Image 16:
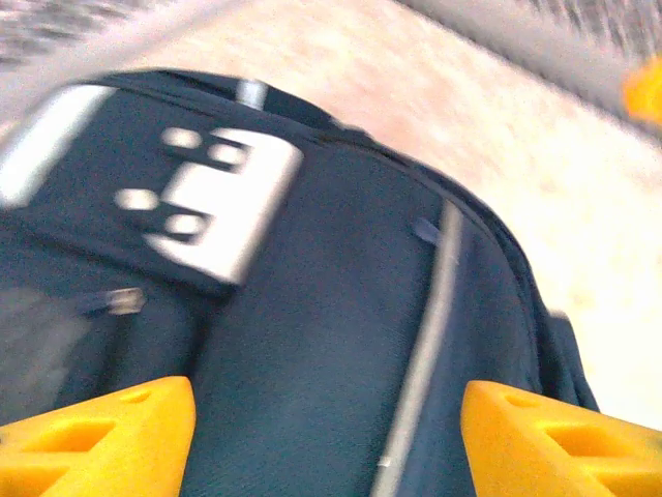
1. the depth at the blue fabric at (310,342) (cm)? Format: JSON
{"value_cm": 22.0}
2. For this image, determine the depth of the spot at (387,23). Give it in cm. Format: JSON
{"value_cm": 55.7}
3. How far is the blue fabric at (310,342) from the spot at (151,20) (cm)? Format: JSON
{"value_cm": 44.3}
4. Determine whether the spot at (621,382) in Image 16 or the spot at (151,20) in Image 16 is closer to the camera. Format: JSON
{"value": "spot at (621,382) in Image 16"}
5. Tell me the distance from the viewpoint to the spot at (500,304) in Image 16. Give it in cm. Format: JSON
{"value_cm": 25.5}
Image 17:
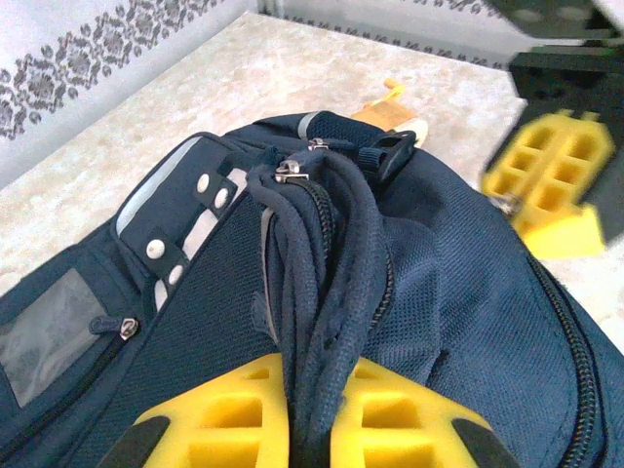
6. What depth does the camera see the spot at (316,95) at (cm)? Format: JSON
{"value_cm": 54.7}
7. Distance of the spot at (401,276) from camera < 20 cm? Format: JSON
{"value": true}
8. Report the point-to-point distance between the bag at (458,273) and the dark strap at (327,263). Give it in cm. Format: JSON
{"value_cm": 4.9}
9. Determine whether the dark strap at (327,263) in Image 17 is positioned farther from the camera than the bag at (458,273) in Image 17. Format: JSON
{"value": false}
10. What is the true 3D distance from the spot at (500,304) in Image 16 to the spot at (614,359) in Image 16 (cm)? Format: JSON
{"value_cm": 17.0}
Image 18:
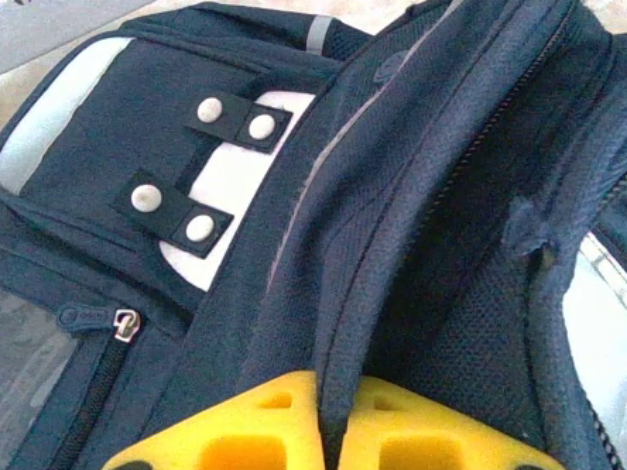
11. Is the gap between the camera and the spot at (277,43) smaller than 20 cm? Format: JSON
{"value": false}
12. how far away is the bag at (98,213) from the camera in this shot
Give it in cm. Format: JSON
{"value_cm": 27.8}
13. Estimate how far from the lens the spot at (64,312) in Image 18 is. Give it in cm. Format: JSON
{"value_cm": 26.5}
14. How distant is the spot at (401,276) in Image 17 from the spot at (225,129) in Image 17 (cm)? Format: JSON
{"value_cm": 45.4}
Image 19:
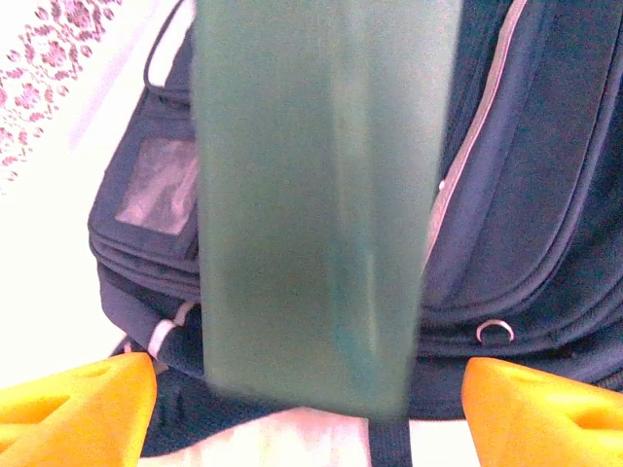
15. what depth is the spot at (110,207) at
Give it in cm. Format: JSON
{"value_cm": 31.4}
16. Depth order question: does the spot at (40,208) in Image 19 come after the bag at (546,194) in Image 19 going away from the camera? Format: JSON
{"value": true}
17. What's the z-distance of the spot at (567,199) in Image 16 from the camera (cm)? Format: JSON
{"value_cm": 42.7}
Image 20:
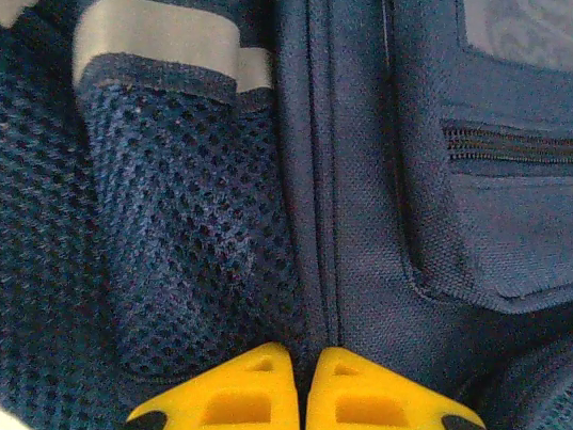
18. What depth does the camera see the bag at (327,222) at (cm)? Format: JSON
{"value_cm": 9.6}
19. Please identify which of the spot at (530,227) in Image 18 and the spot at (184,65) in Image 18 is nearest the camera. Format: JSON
{"value": "spot at (530,227) in Image 18"}
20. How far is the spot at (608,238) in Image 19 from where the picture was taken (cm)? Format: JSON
{"value_cm": 14.2}
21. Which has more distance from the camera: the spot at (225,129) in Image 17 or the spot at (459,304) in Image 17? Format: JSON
{"value": "spot at (225,129) in Image 17"}
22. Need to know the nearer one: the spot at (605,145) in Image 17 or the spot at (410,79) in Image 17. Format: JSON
{"value": "spot at (605,145) in Image 17"}
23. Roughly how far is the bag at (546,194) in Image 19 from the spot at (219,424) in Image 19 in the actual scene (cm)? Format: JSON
{"value_cm": 23.9}
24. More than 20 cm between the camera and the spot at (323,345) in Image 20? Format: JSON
{"value": false}
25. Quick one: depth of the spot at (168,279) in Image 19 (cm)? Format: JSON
{"value_cm": 26.4}
